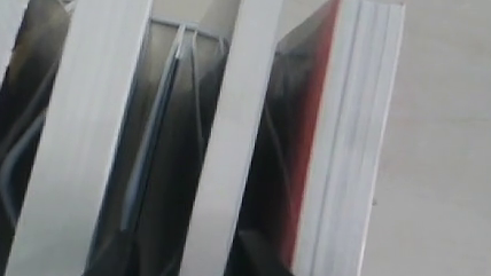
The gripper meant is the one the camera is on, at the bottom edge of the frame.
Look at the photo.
the book at (104, 44) lateral position vs fingertips (mm; use signs: + is right): -20
the book at (104, 44) forward distance from tips along the tool axis (mm): 33
